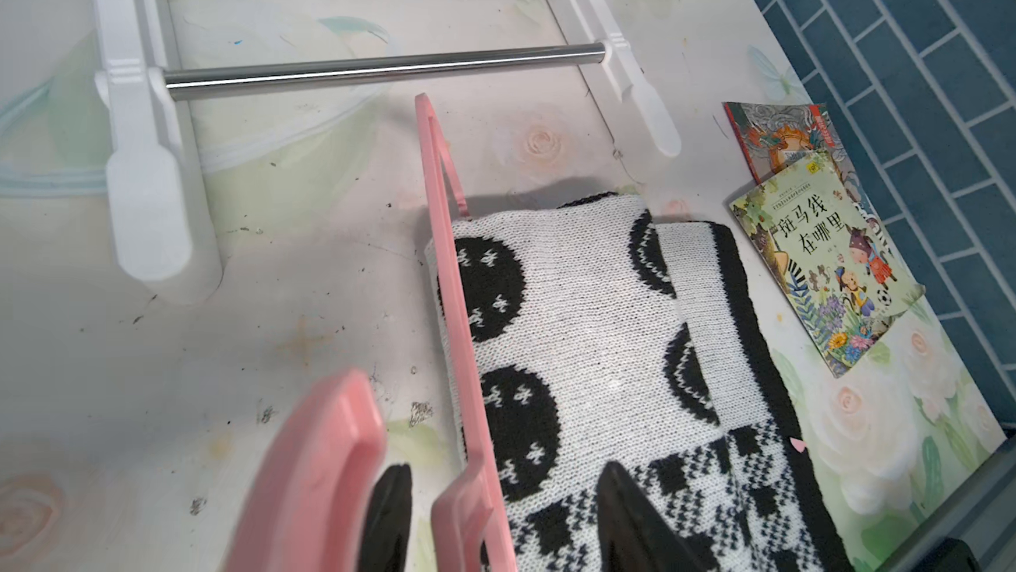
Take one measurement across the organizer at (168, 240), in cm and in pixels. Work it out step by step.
Actual span: about 38.2 cm
Opposite edges: (97, 90), (616, 22)
Apparent span = sqrt((616 - 97)^2 + (90 - 22)^2) = 523 px
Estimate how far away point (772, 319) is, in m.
0.374
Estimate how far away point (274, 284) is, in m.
0.245
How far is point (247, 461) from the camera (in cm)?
21.2
